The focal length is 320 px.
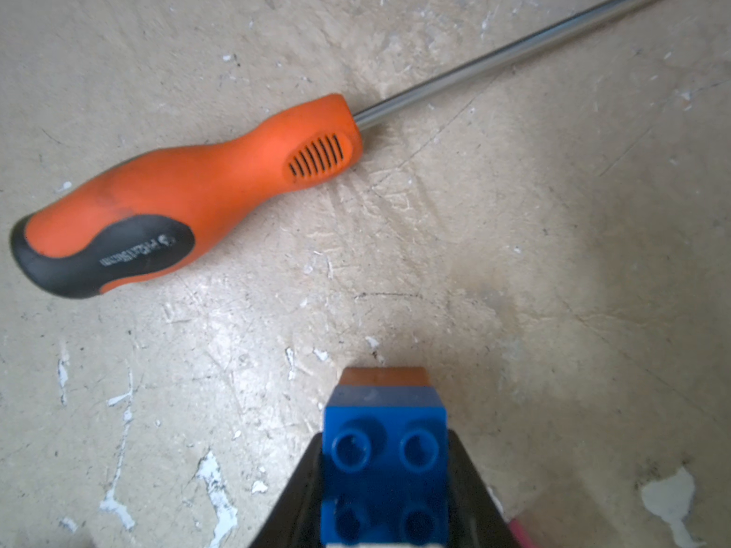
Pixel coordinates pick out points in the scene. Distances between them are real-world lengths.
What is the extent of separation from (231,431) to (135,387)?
40 mm

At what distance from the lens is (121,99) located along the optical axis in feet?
0.406

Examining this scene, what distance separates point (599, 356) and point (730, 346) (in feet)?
0.163

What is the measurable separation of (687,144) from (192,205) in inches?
6.86

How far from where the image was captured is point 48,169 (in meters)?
0.127

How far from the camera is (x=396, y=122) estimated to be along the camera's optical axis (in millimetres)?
118

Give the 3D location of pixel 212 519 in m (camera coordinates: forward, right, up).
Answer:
(0.127, -0.060, -0.089)

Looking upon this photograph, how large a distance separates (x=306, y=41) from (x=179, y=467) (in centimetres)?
16.0

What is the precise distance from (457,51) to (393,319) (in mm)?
97

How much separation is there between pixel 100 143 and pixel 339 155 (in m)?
0.096

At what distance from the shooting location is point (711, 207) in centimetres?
11.2

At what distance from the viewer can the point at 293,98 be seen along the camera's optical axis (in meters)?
0.120

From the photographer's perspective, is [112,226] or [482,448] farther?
[482,448]

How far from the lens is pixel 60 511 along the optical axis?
5.16 inches

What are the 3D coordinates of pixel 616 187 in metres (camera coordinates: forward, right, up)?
(0.114, 0.095, 0.030)

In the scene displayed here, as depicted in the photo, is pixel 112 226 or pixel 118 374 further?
pixel 118 374

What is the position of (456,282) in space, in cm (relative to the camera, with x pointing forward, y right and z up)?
(11.8, 3.5, -0.3)

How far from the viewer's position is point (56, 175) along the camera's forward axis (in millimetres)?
126

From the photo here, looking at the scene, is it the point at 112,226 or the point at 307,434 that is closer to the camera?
the point at 112,226

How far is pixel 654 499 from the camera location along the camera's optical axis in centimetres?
11.7

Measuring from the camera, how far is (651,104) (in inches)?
4.40
